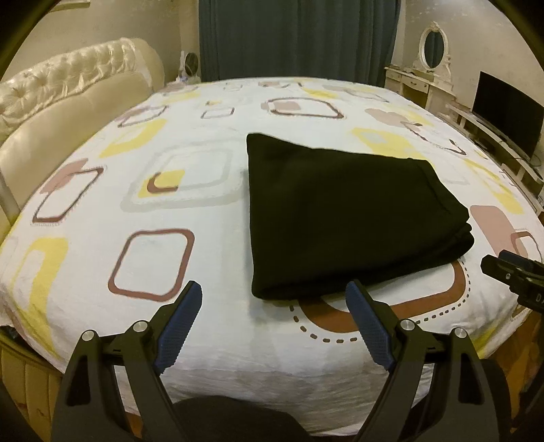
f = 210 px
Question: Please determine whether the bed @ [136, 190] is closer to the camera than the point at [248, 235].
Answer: No.

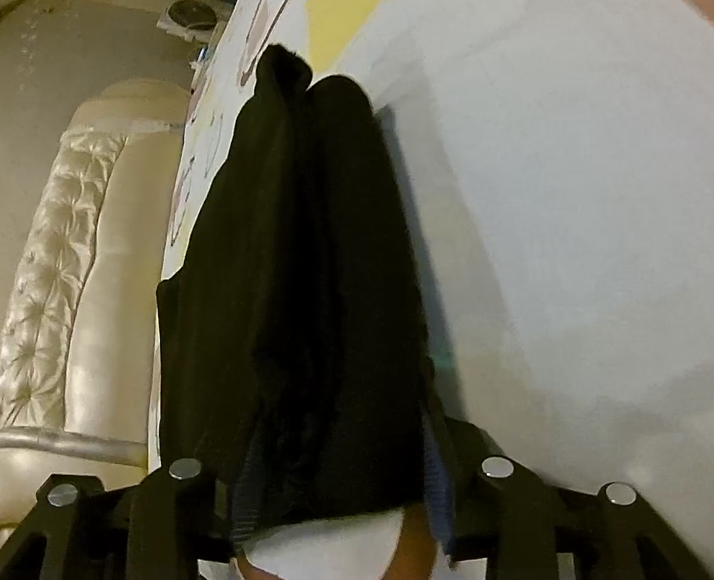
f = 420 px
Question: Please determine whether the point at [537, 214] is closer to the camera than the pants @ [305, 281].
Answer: Yes.

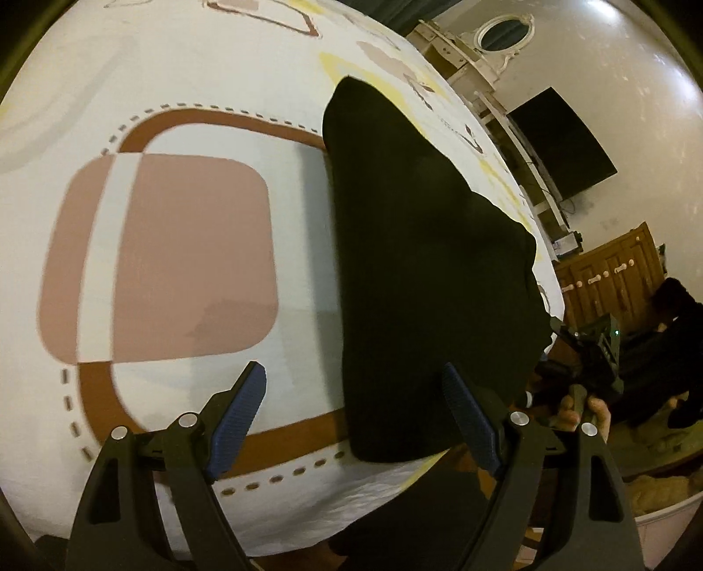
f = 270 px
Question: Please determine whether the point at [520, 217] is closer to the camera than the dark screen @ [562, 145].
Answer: Yes.

